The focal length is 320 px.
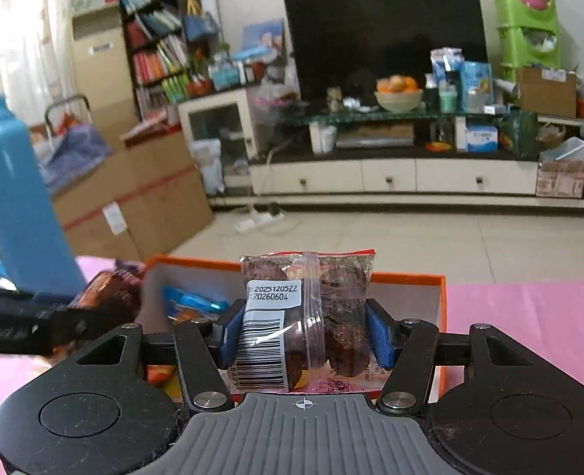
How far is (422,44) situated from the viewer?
4.101 ft

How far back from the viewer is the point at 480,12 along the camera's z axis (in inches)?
40.74

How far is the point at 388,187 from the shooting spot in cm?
137.7

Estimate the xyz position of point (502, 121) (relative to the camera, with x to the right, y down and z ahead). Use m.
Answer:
(0.891, -0.491, 1.081)

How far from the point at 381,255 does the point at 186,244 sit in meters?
0.933

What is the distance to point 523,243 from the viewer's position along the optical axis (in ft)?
3.342

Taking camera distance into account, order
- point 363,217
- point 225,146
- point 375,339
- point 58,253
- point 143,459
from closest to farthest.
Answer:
point 143,459 < point 375,339 < point 58,253 < point 363,217 < point 225,146

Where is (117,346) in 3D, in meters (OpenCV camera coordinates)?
(-0.051, 0.032, 0.080)

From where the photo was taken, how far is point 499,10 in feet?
3.632

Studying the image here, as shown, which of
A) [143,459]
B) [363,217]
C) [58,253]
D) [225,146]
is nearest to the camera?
[143,459]

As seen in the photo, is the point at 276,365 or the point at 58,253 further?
the point at 58,253

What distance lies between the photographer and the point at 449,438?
0.042m

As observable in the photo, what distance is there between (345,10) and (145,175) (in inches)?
50.84

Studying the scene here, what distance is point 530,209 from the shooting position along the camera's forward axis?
3.899 ft

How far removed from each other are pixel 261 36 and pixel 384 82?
3.349 ft

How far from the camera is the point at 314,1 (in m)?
1.347

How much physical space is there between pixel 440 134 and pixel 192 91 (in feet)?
4.494

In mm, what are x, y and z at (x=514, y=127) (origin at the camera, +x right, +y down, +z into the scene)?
(899, -446, 1014)

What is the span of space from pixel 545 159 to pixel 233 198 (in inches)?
61.38

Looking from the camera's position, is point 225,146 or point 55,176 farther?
point 225,146

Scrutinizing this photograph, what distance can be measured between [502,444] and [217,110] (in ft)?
6.036

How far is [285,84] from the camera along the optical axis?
168.1 cm

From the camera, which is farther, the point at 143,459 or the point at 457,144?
the point at 457,144
